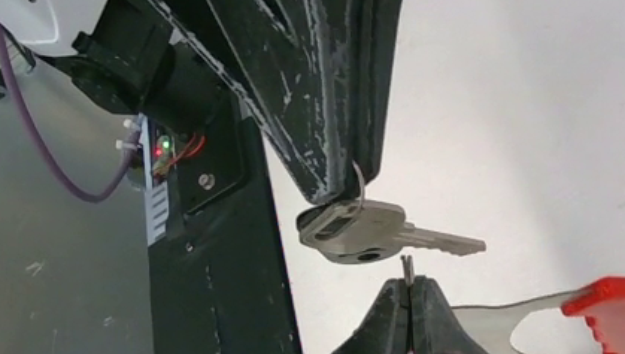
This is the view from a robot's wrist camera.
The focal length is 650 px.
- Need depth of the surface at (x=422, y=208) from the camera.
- 424 millimetres
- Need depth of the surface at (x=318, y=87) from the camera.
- 129 millimetres
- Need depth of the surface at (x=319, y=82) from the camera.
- 127 millimetres
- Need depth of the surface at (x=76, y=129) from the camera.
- 733 millimetres
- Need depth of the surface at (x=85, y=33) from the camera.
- 506 millimetres
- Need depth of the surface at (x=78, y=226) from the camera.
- 658 millimetres
